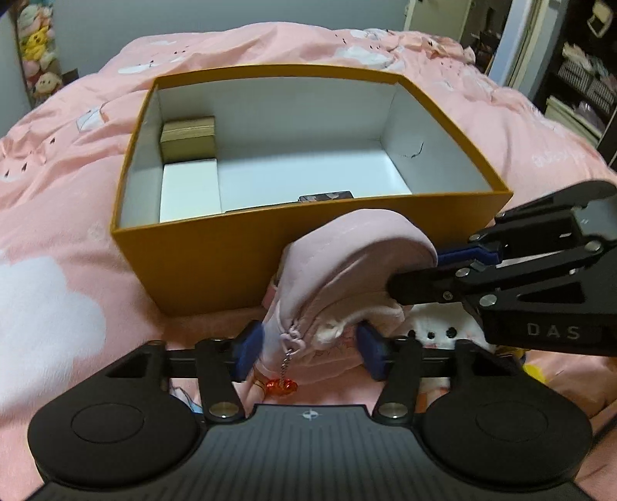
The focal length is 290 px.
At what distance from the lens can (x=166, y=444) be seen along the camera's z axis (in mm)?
43

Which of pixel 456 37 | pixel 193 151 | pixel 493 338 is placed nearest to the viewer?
pixel 493 338

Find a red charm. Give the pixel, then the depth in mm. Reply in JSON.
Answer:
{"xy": [281, 385], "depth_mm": 156}

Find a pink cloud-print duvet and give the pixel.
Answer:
(58, 192)

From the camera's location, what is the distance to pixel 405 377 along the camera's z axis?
0.248ft

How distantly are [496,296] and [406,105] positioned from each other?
12.19 inches

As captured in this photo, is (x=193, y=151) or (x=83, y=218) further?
(x=193, y=151)

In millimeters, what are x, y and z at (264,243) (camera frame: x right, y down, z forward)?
(-27, -8, 168)

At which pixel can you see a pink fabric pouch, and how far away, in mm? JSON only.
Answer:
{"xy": [339, 269], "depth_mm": 122}

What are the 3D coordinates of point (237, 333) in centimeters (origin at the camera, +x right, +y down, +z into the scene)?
(-5.6, 5.9, 21.4)

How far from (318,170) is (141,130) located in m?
0.212

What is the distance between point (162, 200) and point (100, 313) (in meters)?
0.146

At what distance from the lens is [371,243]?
0.119 m

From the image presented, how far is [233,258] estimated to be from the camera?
0.564 feet

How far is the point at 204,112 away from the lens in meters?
0.282

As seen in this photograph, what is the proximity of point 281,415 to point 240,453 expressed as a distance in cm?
1.4

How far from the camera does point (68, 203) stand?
0.155m

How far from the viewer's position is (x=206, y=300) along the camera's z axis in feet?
0.676

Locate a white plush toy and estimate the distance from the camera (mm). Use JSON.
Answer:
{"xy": [435, 331], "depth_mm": 177}

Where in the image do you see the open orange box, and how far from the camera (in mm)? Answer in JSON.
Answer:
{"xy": [269, 254], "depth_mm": 179}

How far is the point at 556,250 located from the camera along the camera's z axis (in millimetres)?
111

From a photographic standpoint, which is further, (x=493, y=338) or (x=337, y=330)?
(x=337, y=330)
